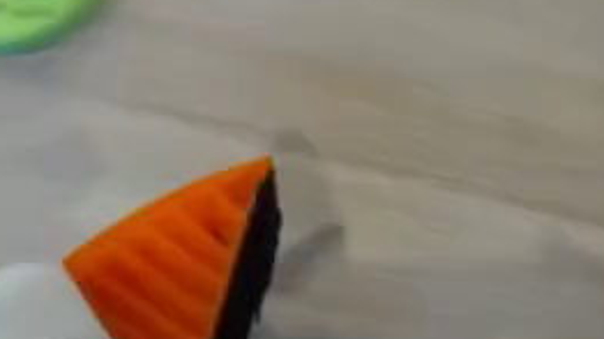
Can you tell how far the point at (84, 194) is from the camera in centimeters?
around 40.7 cm
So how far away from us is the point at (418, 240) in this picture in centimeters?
around 41.2 cm
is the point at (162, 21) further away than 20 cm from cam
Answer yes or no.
yes
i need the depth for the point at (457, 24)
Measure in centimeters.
around 42.9 cm
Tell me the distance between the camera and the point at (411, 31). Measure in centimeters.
around 42.7 cm
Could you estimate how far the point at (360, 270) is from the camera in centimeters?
around 40.8 cm
